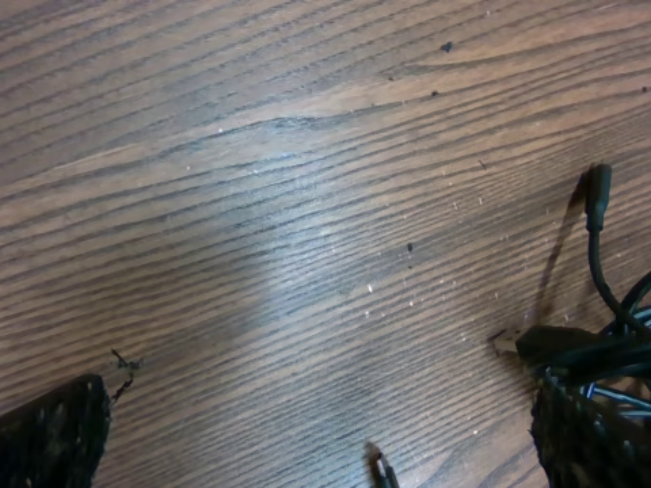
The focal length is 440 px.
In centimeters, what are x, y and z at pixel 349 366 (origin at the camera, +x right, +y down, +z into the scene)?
(1.0, 5.0, 18.1)

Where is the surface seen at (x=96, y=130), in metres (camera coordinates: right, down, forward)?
(-0.085, -0.042, 0.163)

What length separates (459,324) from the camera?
0.632ft

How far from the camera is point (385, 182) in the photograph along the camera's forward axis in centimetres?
18.8

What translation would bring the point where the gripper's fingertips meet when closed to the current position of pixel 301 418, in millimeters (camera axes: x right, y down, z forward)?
(-9, 36, 80)

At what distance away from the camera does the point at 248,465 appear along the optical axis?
0.559 feet

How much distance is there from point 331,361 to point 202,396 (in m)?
0.052

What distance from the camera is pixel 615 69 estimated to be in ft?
0.713

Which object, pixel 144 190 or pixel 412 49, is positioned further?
pixel 412 49

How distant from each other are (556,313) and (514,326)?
0.075 ft

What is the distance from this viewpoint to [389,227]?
7.37 inches

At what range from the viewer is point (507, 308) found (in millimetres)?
198

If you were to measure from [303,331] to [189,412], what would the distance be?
5.3 centimetres

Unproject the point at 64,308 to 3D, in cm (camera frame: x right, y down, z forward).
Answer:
(-9.4, 2.3, 15.8)

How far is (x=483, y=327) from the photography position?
0.195m

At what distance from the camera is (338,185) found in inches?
7.20

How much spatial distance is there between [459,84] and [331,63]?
59 millimetres

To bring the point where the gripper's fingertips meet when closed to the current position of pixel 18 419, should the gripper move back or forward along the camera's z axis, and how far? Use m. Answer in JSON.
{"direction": "back", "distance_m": 0.025}

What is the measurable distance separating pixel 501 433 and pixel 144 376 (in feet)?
0.503

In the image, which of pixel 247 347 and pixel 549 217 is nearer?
pixel 247 347

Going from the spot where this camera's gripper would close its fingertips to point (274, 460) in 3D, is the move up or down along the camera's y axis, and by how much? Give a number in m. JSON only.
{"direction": "down", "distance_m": 0.051}

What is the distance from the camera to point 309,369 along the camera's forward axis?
0.177m

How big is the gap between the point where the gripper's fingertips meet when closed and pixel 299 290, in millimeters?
84
